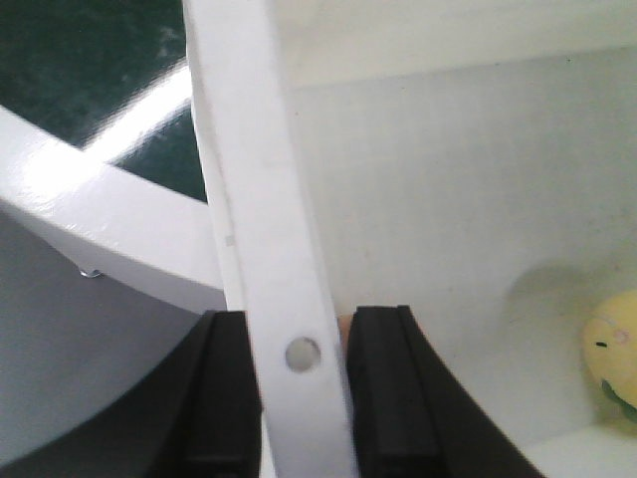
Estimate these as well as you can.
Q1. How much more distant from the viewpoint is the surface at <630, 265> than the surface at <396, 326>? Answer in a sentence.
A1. It's 262mm farther away.

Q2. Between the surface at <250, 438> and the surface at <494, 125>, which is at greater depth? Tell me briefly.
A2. the surface at <494, 125>

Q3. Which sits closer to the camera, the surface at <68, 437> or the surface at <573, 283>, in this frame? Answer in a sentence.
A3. The surface at <68, 437> is nearer the lens.

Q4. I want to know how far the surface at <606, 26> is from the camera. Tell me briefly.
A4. About 345mm from the camera.

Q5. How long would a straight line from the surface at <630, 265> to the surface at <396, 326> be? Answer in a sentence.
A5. I'd say 341mm.

